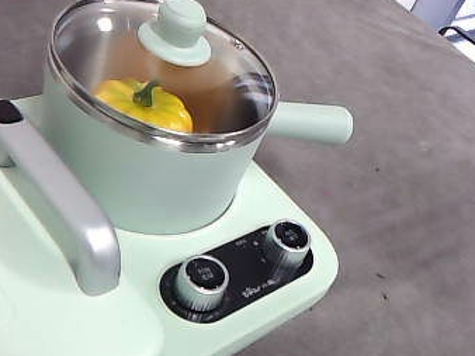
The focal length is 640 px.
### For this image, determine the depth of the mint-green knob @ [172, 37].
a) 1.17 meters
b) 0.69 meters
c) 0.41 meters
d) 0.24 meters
c)

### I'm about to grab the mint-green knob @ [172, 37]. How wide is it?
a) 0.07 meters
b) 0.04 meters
b)

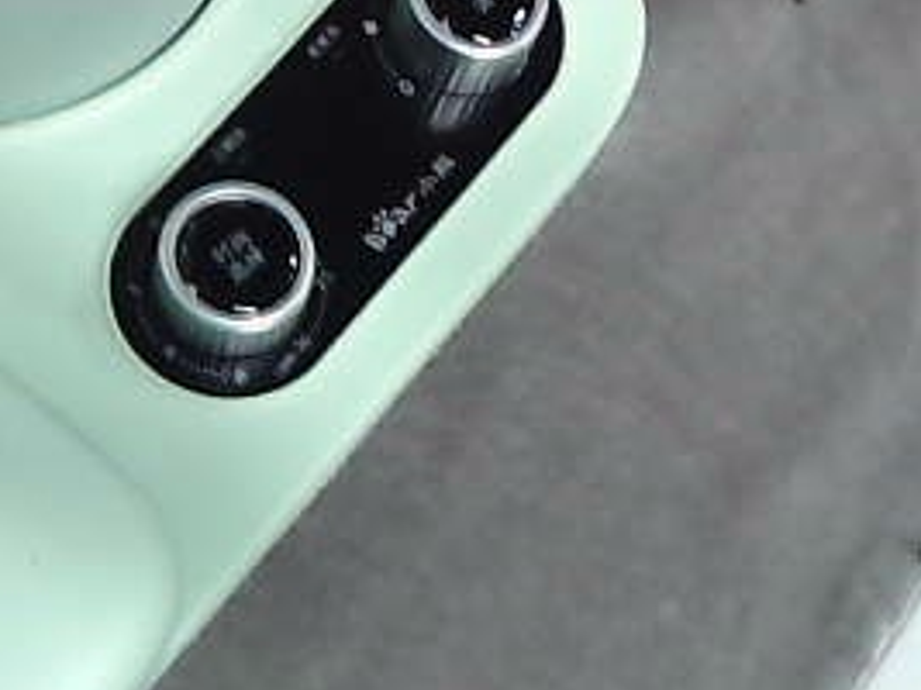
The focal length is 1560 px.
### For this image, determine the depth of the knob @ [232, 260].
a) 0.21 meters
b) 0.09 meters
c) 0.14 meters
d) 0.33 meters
d)

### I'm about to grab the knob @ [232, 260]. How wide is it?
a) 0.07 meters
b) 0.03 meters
b)

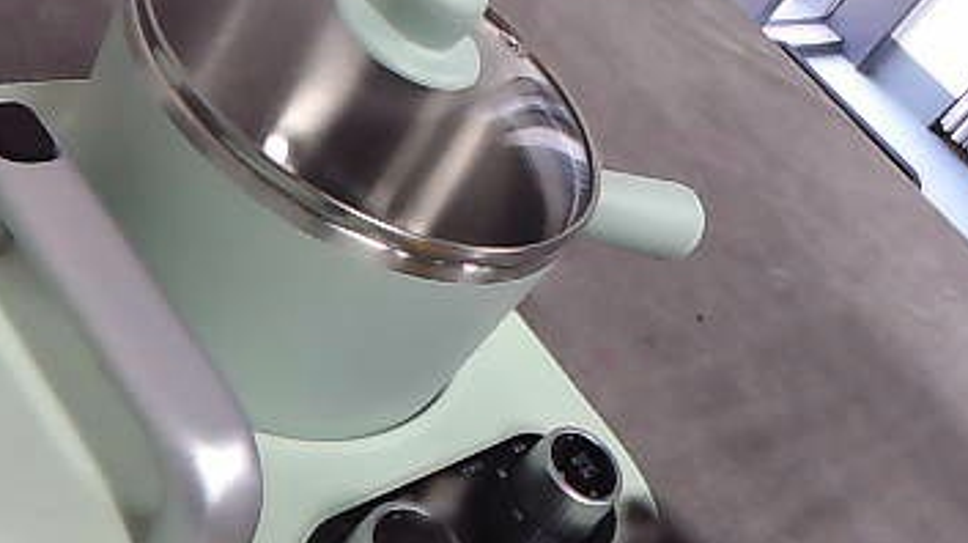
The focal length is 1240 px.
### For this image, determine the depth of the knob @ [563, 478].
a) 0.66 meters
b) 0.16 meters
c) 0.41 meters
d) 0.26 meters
c)

